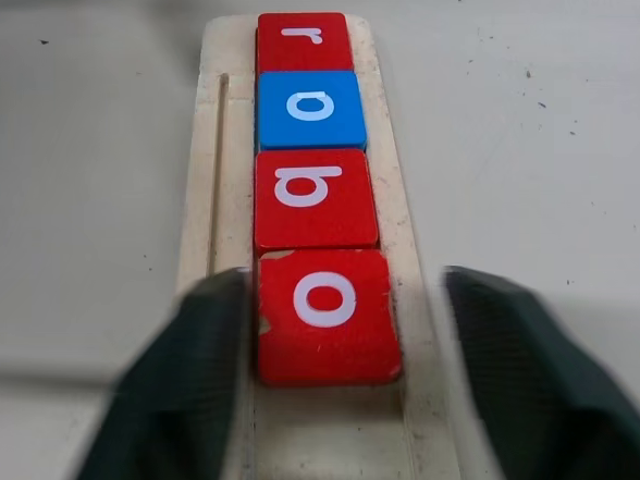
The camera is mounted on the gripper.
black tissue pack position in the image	not found
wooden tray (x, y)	column 207, row 193
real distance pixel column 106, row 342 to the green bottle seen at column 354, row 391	not in the image
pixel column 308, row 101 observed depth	0.128 m
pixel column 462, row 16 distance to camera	0.169 m
